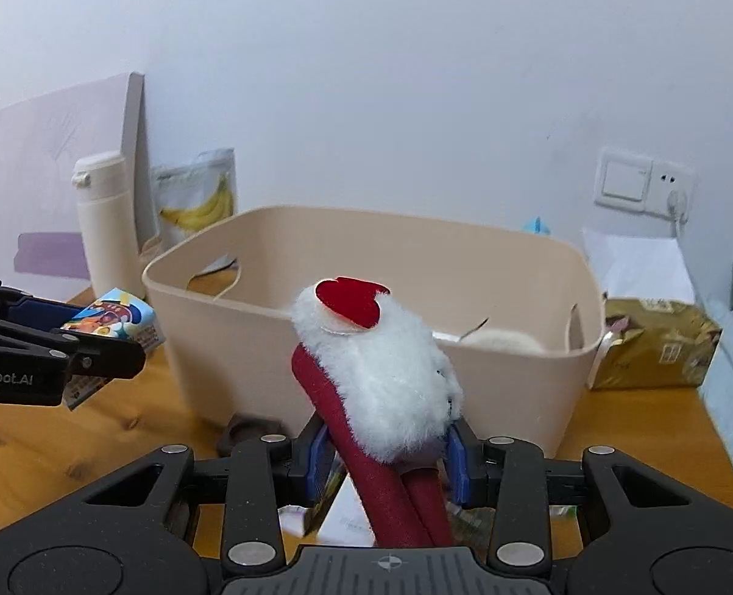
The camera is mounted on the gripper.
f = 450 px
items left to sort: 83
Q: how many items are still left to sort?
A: there are 83 items left to sort.
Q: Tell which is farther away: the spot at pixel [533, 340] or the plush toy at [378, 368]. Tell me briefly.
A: The spot at pixel [533, 340], it's more distant.
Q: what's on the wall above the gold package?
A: a switch and a socket
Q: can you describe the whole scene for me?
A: a black gripper holds a fluffy white and red plush toy in front of a big beige bin on a wooden table. another gripper on the left holds a small colourful packet. behind them are a pale bottle, a bag with bananas pictured on it and a gold package, all near a plain pale wall.
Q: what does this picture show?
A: a robot gripper holding a red and white plush toy in front of a beige bin on a wooden table.
